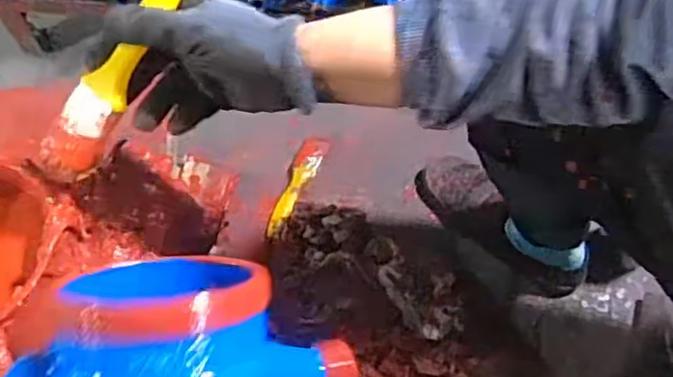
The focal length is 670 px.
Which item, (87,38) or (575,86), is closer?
(575,86)

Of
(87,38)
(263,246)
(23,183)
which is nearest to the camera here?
(23,183)

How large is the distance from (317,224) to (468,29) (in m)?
0.517

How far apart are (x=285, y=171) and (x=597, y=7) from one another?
645 millimetres

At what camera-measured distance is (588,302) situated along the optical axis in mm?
909

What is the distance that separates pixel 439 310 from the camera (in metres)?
0.871

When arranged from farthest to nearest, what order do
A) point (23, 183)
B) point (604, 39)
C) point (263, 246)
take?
point (263, 246)
point (23, 183)
point (604, 39)

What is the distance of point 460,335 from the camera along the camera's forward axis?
87.2cm

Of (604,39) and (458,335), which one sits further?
(458,335)

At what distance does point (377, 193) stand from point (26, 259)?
0.579 m

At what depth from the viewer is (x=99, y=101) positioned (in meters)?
0.449

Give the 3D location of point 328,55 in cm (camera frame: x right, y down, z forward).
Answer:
(-0.5, -8.6, 43.3)

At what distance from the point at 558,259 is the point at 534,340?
0.388 feet

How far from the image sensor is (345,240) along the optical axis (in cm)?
87.3

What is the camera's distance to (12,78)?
114.3 cm

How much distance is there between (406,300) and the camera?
0.864m

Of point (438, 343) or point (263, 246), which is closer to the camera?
point (438, 343)

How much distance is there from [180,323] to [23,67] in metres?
1.104

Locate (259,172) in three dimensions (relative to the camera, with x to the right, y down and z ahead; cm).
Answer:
(-11.5, -2.4, 98.8)

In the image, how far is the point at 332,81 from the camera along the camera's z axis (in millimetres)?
439

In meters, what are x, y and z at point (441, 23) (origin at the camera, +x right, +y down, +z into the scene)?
(0.065, -0.102, 0.419)

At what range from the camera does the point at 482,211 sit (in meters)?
0.935

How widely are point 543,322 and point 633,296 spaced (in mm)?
130
